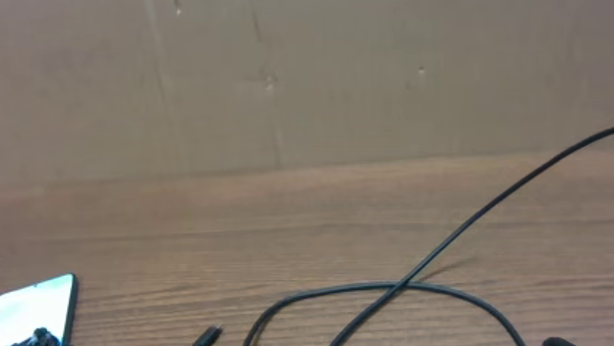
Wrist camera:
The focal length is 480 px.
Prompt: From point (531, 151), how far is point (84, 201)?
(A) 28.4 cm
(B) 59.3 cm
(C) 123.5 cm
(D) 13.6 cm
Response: (B) 59.3 cm

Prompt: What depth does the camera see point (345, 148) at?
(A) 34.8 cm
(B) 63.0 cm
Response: (B) 63.0 cm

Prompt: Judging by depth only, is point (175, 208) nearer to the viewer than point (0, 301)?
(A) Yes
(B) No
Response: (B) No

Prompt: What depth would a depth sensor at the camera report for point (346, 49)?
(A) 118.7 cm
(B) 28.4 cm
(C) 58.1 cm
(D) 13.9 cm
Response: (C) 58.1 cm

